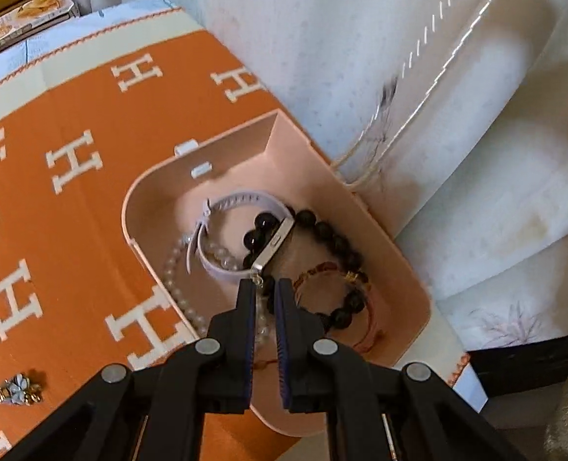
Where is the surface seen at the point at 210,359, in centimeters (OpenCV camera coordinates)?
(-1.9, 3.5, 7.3)

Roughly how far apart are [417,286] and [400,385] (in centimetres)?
12.7

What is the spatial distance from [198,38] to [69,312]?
0.310m

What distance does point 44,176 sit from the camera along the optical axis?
182mm

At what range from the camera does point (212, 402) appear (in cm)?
6.7

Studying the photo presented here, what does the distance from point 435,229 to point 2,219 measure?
0.343 metres

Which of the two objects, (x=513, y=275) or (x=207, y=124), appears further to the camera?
(x=207, y=124)

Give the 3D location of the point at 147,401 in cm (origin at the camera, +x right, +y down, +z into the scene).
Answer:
(-3.4, 4.5, 6.3)

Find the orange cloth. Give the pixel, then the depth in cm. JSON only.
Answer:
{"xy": [65, 117], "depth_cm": 20.6}

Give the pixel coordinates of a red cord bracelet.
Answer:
[323,269]

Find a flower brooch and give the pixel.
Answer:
(19, 388)

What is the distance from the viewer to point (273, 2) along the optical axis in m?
0.206

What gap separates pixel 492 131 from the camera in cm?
14.9

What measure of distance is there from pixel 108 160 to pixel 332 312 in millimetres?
203

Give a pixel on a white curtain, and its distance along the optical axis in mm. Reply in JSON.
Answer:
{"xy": [310, 4], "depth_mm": 190}

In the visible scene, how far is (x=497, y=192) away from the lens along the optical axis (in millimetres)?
157

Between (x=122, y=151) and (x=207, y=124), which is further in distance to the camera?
(x=207, y=124)

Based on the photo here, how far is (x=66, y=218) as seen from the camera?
0.177 meters

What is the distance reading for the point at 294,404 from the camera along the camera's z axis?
0.070m

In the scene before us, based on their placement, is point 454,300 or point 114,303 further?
point 454,300

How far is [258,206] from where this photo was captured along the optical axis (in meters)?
0.214

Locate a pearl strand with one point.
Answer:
(176, 278)

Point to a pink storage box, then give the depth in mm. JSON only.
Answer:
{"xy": [401, 273], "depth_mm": 192}
